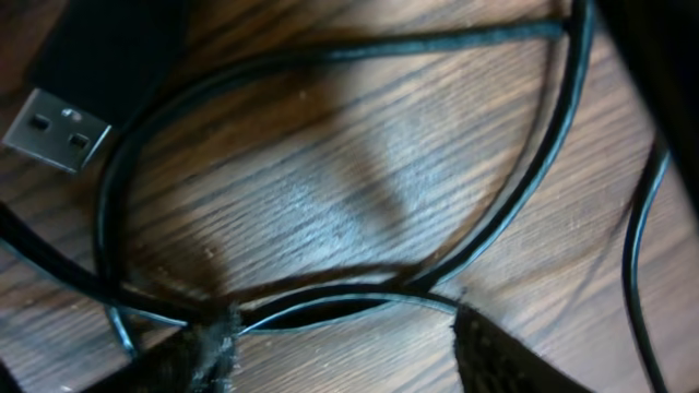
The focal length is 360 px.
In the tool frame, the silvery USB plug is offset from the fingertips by 5.2 cm to the left, 5.6 cm up and 0.9 cm back.
